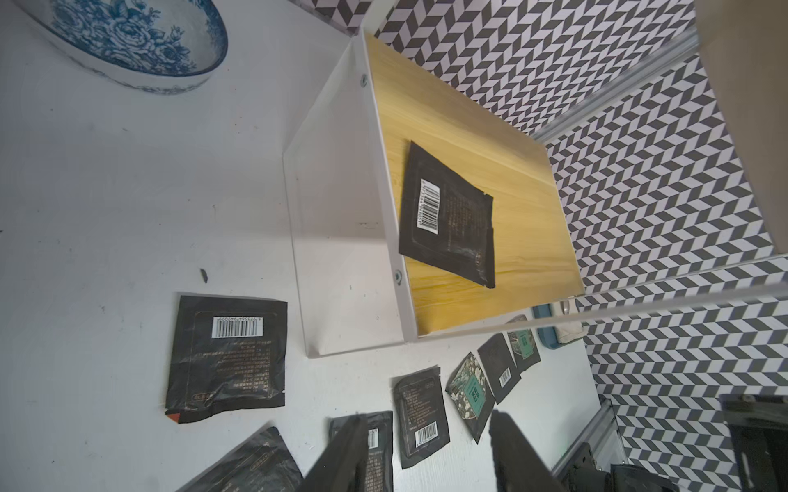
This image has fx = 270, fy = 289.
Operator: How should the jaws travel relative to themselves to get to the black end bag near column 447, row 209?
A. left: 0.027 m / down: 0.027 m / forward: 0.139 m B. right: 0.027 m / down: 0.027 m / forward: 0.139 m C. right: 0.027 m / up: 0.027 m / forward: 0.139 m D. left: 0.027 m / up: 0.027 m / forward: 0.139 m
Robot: C
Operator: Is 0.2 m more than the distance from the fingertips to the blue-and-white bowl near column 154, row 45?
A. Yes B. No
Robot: B
